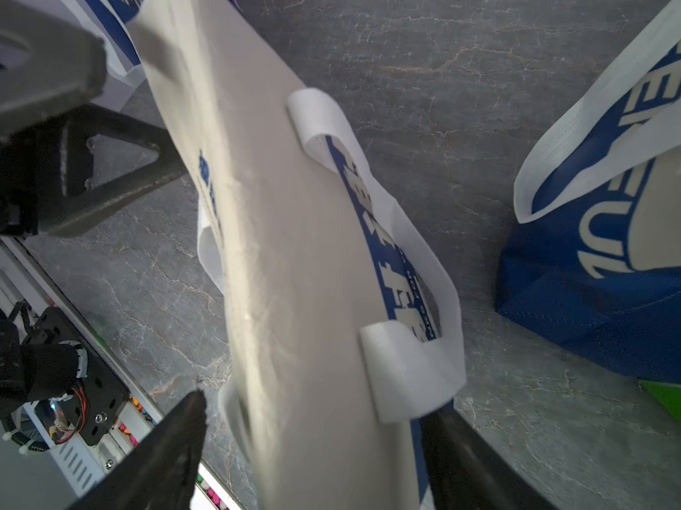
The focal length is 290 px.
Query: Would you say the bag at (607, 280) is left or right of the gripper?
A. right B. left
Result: A
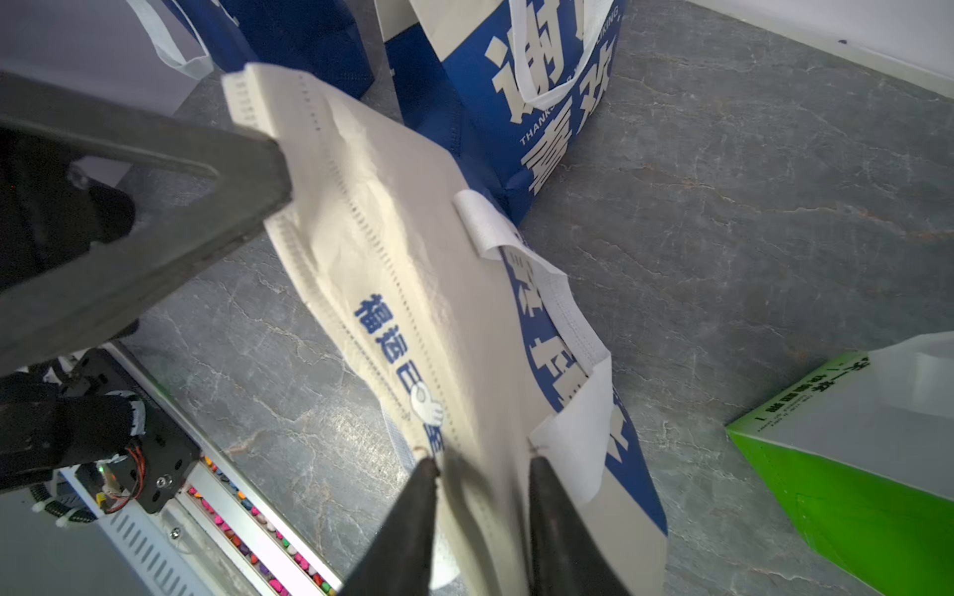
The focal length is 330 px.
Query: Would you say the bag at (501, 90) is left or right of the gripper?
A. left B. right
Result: B
